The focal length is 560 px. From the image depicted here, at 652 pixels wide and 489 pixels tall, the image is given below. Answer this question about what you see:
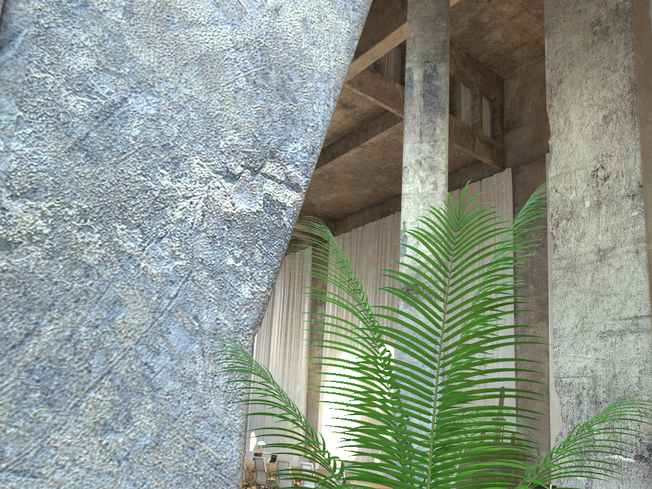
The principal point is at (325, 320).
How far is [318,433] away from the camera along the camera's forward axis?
1914cm

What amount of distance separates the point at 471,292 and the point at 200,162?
560 inches

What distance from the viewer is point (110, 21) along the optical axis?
4.07 ft

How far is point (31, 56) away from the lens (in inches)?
44.5

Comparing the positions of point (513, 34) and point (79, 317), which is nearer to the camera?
point (79, 317)

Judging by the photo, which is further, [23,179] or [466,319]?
[23,179]

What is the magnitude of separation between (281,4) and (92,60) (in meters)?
0.61

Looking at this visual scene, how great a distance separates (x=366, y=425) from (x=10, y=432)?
693mm

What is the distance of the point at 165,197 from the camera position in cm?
127

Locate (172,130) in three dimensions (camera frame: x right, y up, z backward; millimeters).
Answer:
(-358, 442, -1301)

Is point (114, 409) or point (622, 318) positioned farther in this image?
point (622, 318)

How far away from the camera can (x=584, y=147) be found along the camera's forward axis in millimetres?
3818

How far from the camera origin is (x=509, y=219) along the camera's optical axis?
14.4 meters

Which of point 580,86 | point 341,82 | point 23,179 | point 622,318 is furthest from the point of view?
point 580,86

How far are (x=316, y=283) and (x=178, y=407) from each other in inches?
783

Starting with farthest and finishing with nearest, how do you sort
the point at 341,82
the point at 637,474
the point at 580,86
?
the point at 580,86 > the point at 637,474 > the point at 341,82

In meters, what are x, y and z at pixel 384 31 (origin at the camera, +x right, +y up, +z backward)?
(0.63, 3.07, -5.96)

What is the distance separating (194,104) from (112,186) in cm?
31

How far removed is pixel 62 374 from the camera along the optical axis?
1088 millimetres

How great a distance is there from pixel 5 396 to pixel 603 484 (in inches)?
131

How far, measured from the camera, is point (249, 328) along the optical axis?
4.46 ft

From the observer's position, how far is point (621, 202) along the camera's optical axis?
3.55 metres

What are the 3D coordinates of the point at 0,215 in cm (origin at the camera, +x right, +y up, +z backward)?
(-62, 20, -106)
